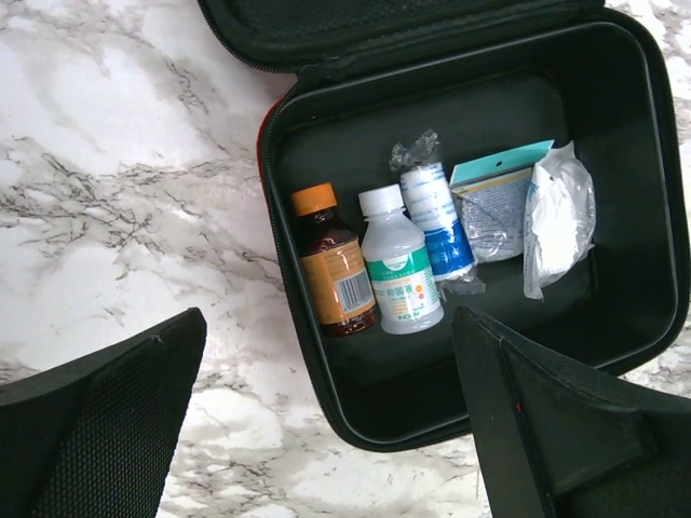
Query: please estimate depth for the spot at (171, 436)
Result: approximately 12.0 centimeters
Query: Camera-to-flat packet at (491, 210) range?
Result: approximately 30.6 centimeters
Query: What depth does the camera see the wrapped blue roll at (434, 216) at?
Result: approximately 29.5 centimeters
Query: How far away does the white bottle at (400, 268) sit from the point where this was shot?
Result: approximately 28.1 centimeters
